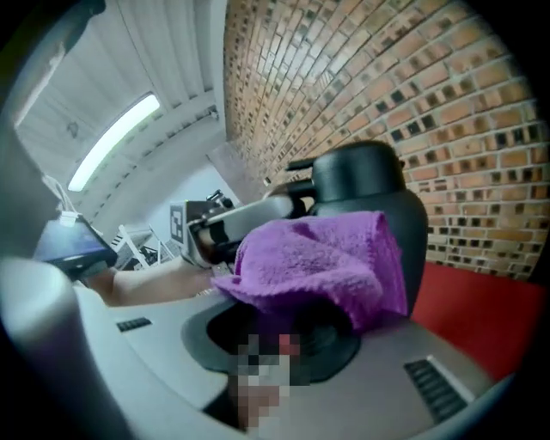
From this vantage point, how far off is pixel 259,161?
1.574 m
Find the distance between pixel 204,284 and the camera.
0.167 m
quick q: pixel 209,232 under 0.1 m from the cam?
no
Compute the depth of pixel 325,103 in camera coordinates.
0.485 m
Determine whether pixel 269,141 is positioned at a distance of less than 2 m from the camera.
yes
